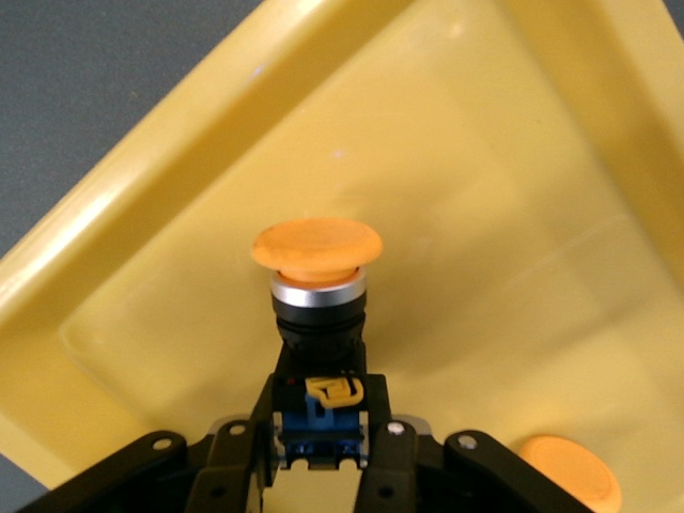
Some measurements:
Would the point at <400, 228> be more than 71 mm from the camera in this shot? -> Yes
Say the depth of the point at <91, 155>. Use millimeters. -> Approx. 156 mm
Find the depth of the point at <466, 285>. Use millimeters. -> Approx. 170 mm
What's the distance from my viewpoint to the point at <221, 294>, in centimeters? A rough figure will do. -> Approx. 17 cm
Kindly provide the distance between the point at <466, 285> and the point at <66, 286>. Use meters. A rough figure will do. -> Approx. 0.15 m
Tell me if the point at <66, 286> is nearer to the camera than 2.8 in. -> No
